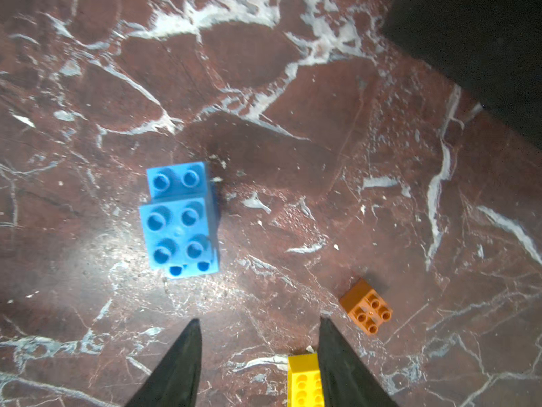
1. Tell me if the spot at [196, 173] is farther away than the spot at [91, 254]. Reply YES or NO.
NO
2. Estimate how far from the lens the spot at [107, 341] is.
7.7 inches
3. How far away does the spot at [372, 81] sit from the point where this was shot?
7.7 inches
